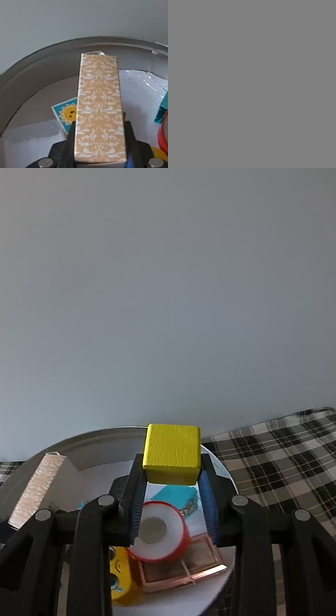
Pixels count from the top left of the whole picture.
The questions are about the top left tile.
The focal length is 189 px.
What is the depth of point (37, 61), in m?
0.21
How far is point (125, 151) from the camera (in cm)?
9.0
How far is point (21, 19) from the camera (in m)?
0.24
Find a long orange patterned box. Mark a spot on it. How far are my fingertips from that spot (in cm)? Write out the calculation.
Where the fingertips would meet: pixel (99, 129), depth ~ 13.1 cm
Long orange patterned box: pixel (99, 112), depth ~ 10.2 cm
Ahead = object depth - fingertip depth = 10.2 - 13.1 = -2.9 cm
Right of the fingertips ~ 0.0 cm
Down from the fingertips ~ -1.7 cm
Distance = sqrt(ahead**2 + right**2 + down**2) = sqrt((-2.9)**2 + 0.0**2 + (-1.7)**2) = 3.4 cm
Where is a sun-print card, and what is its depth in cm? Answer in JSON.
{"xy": [65, 112], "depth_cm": 17.8}
